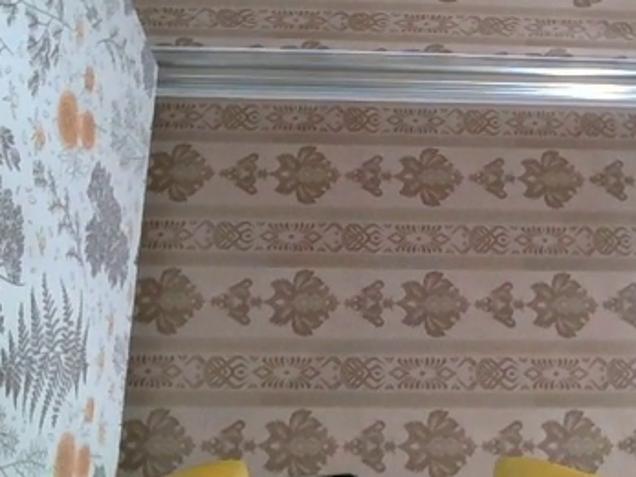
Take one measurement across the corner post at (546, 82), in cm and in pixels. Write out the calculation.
Real size ~ 5.1 cm
Edge pixels: (546, 104), (547, 58)
Size in the image = sqrt((547 - 546)**2 + (104 - 58)**2) = 46 px
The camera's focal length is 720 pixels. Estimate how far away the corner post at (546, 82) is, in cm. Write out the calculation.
Depth = focal length * real size / size in the image = 720 * 5.1 / 46 = 79.8 cm
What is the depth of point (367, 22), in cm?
74.1
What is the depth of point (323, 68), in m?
0.795
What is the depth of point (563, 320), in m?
0.740
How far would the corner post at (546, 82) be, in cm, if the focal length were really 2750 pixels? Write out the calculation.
Depth = focal length * real size / size in the image = 2750 * 5.1 / 46 = 304.9 cm
